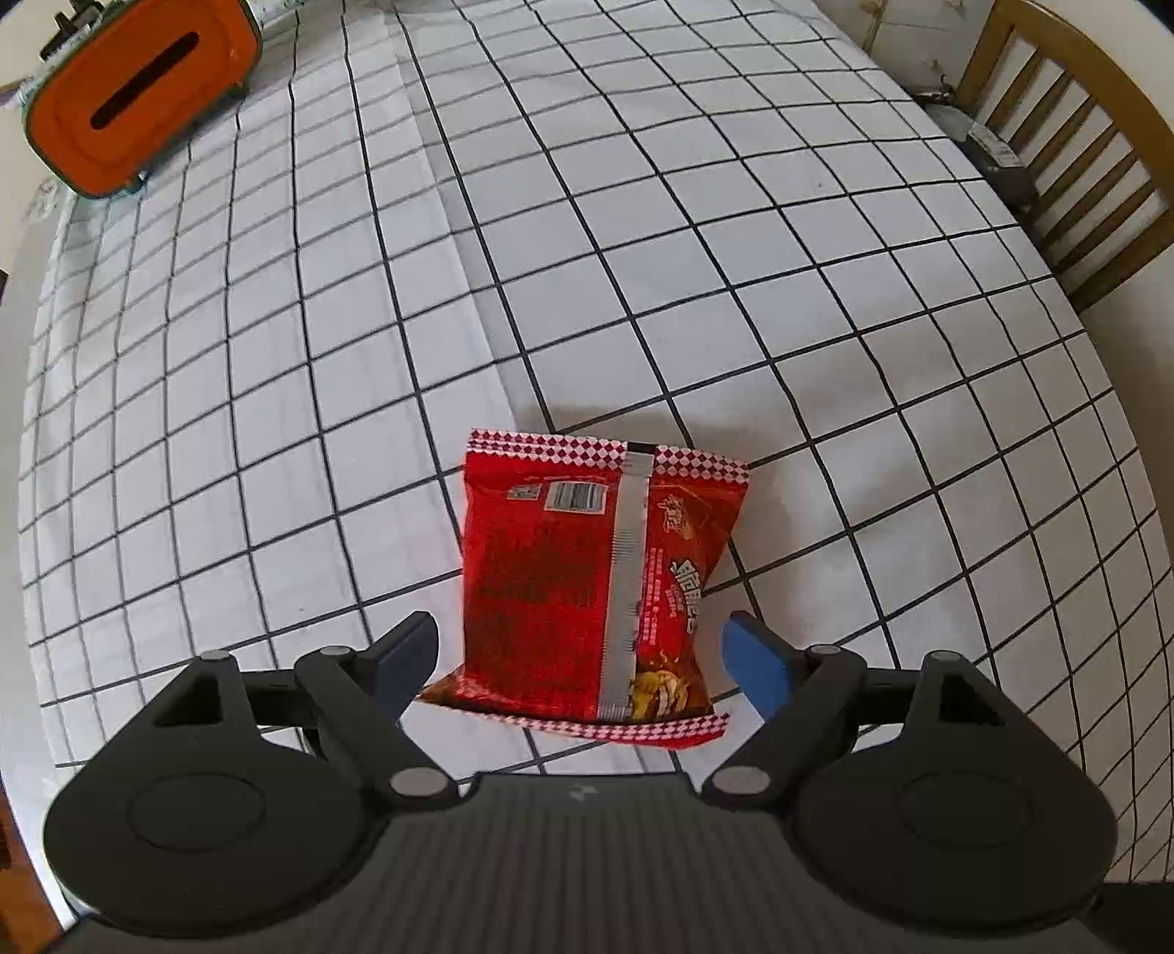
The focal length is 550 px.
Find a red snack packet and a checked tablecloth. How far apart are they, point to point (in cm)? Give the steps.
Red snack packet: at (595, 588), depth ≈ 16.1 cm
Checked tablecloth: at (661, 257), depth ≈ 23.1 cm
Offset in the image plane ≈ 13.7 cm
Depth offset = 23.1 − 16.1 = 7.0 cm
Straight-line distance = √(offset in the image plane² + depth offset²) = √(13.7² + 7.0²) = 15.4 cm
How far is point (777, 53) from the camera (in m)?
0.270
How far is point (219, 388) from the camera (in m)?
0.229
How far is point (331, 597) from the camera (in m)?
0.203
